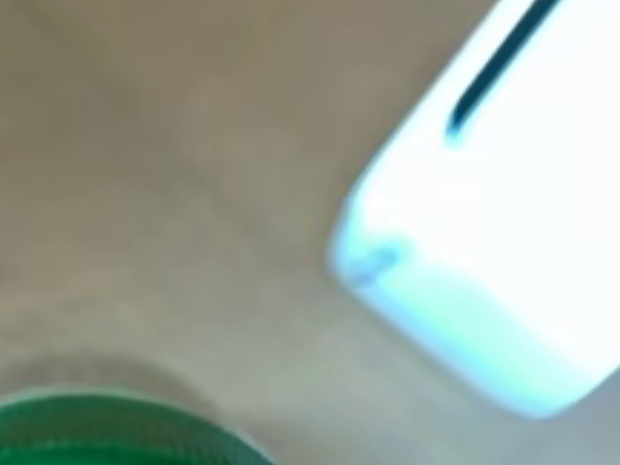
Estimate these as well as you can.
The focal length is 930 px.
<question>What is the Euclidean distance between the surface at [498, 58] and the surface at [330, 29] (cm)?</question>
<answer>10.9</answer>
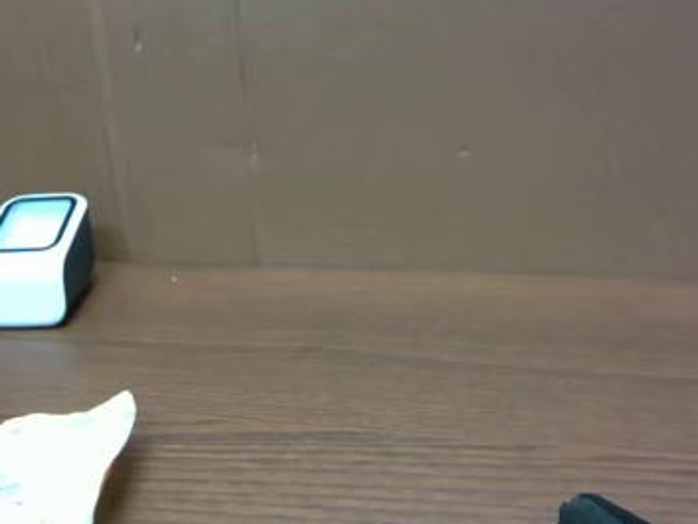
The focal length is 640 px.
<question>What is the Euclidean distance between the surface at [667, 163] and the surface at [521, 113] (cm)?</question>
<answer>12.5</answer>
